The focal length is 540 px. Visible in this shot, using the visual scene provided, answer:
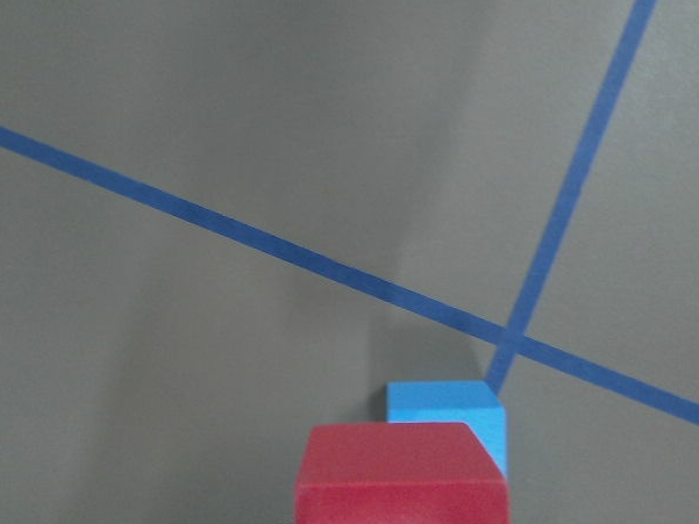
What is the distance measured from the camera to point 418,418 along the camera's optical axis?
22.8 cm

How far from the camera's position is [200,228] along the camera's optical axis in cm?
28.2

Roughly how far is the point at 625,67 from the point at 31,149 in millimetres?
307

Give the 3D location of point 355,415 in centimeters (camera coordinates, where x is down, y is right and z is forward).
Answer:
(7.9, 0.3, 27.8)

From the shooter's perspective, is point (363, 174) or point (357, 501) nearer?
point (357, 501)

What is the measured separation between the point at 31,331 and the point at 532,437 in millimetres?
267

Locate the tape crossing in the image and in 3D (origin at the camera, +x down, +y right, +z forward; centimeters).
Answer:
(510, 341), at (4.0, 8.1, 27.3)

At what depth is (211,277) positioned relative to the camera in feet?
0.92

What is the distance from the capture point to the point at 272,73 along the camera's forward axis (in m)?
0.28

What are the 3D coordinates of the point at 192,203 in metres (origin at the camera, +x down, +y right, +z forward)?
(-0.030, -0.081, 0.281)

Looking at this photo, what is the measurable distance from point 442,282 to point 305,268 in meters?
0.07

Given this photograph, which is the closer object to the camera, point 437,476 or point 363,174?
point 437,476

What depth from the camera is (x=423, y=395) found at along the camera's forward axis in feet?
0.83

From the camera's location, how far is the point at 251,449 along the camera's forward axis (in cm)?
28.2

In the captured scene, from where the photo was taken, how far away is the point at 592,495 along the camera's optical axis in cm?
27.2

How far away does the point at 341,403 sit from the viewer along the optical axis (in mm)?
279

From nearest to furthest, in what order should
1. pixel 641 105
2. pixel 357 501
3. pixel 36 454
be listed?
pixel 357 501, pixel 641 105, pixel 36 454

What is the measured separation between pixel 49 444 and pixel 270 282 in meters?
0.15
